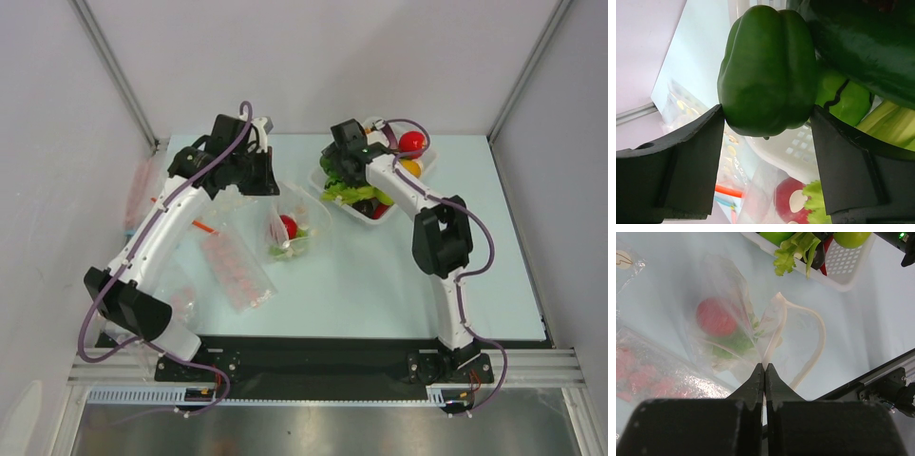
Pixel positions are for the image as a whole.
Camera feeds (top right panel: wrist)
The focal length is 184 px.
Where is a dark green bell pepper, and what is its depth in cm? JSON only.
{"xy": [767, 70], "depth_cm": 10.4}
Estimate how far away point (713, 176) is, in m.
0.109
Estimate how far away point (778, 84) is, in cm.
10.6
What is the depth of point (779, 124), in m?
0.118
